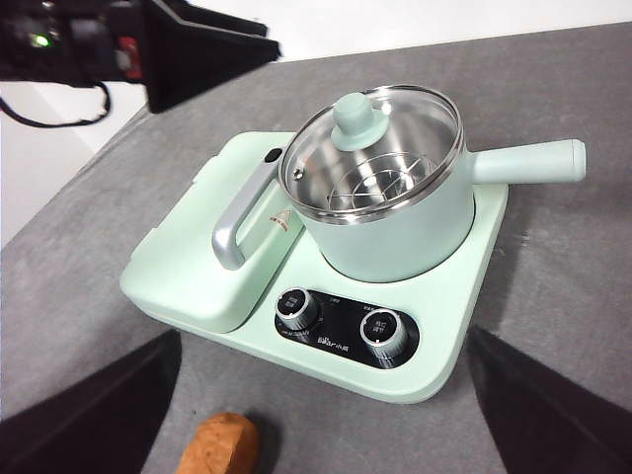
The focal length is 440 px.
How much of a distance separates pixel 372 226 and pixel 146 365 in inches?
9.76

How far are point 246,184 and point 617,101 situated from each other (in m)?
0.421

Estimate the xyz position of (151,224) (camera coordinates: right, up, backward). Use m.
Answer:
(-0.264, 0.017, -0.684)

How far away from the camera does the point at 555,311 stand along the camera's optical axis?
0.374 meters

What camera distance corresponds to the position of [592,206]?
0.424 m

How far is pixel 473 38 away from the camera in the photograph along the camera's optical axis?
69.2 centimetres

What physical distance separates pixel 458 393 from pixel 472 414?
1.9 centimetres

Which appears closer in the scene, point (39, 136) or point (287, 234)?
point (287, 234)

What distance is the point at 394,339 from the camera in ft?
1.086

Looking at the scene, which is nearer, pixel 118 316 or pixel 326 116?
pixel 326 116

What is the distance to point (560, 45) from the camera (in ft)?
1.970

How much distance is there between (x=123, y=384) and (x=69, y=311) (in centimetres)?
61.2

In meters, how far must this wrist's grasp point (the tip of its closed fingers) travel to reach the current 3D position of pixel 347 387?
0.249

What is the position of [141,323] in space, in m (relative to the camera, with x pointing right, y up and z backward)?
(-0.223, -0.108, -0.548)

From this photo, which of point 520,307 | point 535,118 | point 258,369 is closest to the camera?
point 520,307

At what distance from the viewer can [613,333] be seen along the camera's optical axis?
0.346 m

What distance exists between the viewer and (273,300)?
16.56 inches

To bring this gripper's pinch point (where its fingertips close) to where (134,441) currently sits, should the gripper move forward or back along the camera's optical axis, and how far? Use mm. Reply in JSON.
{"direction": "back", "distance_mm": 25}

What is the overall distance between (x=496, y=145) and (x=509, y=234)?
0.136m

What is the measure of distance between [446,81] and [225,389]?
506mm

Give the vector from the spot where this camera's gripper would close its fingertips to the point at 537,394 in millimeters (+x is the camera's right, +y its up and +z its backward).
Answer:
(41, -1, 36)

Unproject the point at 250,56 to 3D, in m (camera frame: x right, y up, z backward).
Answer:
(-0.050, 0.123, -0.306)

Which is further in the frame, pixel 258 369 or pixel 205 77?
pixel 258 369

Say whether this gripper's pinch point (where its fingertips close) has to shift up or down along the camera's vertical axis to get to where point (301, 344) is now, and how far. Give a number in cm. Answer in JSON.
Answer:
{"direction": "down", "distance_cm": 6.3}

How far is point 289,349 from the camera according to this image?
0.379 meters

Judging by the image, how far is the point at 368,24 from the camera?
2.480 feet

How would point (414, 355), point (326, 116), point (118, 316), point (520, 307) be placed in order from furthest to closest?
point (118, 316), point (326, 116), point (520, 307), point (414, 355)
